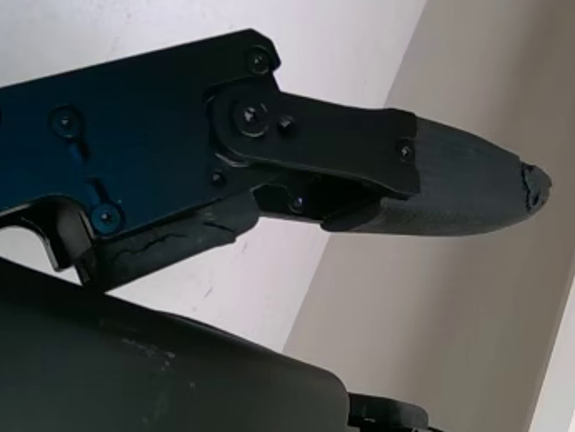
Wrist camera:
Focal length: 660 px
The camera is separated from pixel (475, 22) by 79 centimeters.
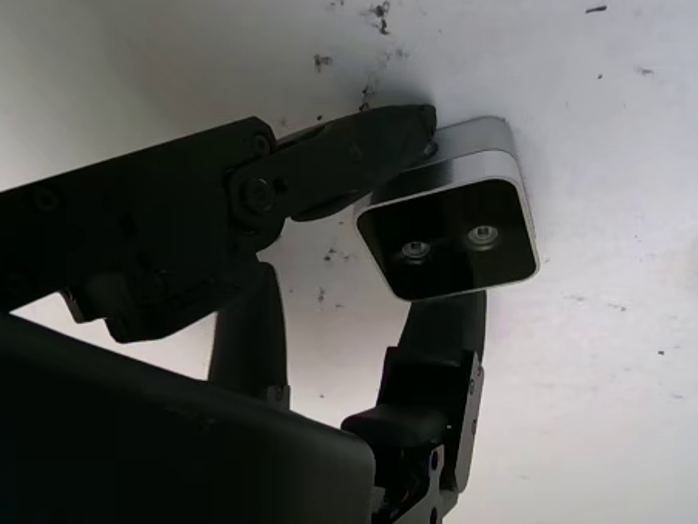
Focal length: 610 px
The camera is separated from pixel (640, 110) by 16 centimeters.
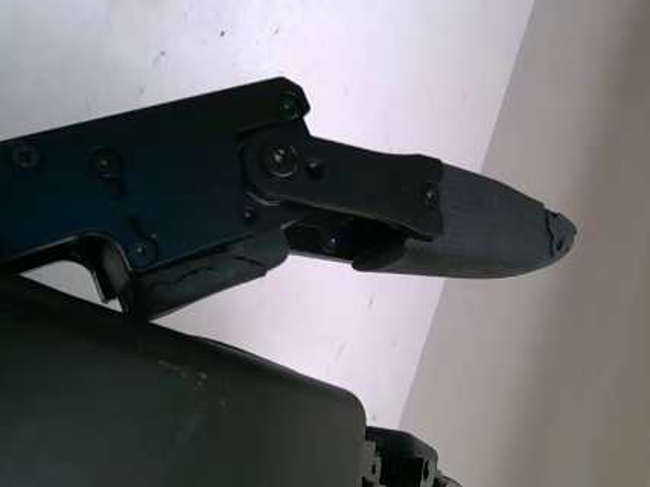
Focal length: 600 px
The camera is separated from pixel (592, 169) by 68 centimeters.
